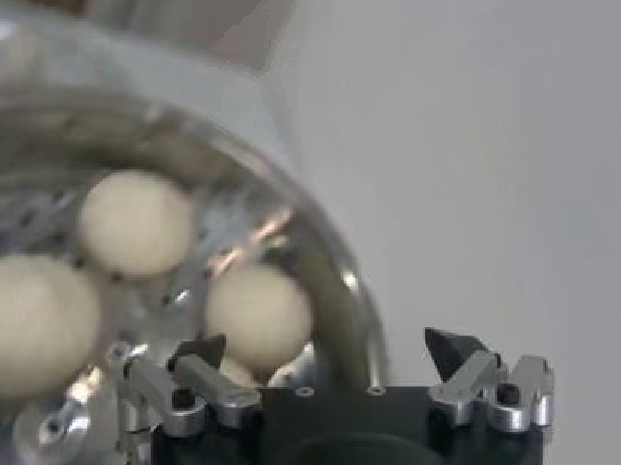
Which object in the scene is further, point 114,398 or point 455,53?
point 455,53

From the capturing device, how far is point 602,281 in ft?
1.406

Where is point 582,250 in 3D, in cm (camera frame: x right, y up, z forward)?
(24.5, -1.6, 44.3)

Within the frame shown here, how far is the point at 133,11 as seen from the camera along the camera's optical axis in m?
1.354

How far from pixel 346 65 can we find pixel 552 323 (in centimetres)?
45.3

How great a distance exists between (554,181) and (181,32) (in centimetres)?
105.9

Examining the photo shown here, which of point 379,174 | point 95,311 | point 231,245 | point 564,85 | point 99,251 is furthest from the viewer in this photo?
point 379,174

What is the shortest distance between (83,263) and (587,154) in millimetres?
431

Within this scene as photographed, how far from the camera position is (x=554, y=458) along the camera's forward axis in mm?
442

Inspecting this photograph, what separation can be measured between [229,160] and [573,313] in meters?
0.332

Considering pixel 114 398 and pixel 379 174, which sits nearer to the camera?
pixel 114 398

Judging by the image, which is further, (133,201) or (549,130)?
(549,130)

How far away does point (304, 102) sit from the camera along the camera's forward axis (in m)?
0.790

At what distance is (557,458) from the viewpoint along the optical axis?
1.448 feet

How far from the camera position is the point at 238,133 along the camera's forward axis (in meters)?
0.738

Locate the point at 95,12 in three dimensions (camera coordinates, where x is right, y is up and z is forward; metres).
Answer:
(-0.584, 0.595, 1.315)

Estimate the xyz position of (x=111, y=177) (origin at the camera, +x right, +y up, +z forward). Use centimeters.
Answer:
(-13.5, 3.8, 33.3)

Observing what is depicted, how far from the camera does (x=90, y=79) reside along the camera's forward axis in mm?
647

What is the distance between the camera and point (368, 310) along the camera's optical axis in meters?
0.344

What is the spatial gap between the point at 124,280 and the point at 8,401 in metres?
0.100

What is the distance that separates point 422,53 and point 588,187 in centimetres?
26.8

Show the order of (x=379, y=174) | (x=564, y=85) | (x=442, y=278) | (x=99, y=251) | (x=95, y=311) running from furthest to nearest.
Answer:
(x=379, y=174)
(x=442, y=278)
(x=564, y=85)
(x=99, y=251)
(x=95, y=311)

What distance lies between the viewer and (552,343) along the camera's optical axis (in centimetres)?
45.7
